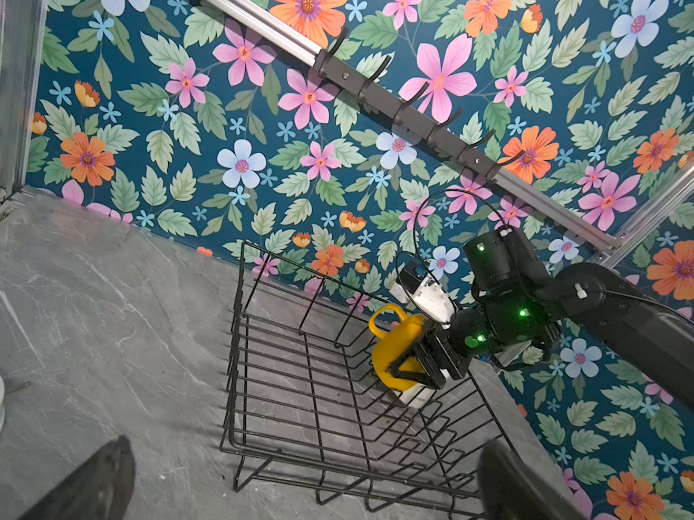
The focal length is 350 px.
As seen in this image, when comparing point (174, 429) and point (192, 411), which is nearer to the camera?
point (174, 429)

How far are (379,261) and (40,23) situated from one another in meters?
0.71

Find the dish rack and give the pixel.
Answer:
[316,415]

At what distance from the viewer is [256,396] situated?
19.38 inches

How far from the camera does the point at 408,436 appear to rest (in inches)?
24.14

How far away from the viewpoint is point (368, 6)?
0.56 meters

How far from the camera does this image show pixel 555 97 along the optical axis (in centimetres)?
69.7

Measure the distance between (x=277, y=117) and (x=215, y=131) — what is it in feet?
0.36

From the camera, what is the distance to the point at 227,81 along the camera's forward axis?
0.56 m

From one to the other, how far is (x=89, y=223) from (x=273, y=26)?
429 mm

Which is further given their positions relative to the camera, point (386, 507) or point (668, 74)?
point (668, 74)

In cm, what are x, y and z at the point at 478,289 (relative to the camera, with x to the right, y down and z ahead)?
(16.2, 3.5, 47.3)

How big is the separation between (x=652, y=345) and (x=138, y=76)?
721mm

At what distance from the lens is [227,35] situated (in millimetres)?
533

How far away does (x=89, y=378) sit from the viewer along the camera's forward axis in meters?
0.38

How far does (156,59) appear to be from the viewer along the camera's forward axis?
0.53 metres

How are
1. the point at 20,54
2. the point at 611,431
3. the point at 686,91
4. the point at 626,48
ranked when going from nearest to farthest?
the point at 20,54 < the point at 626,48 < the point at 686,91 < the point at 611,431

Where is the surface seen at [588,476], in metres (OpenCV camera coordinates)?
(0.508, 0.432, 0.823)
